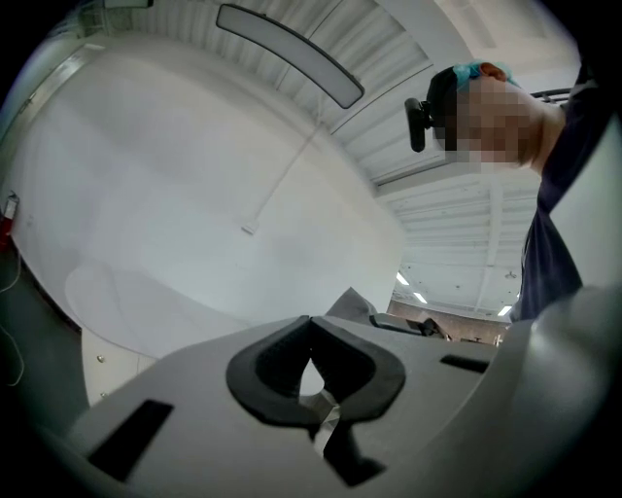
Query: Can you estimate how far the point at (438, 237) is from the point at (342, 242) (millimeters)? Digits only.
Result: 1650
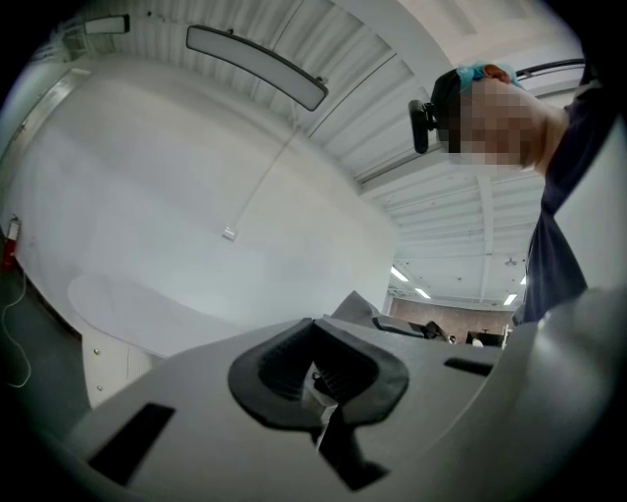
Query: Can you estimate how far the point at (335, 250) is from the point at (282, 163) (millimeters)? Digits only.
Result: 892
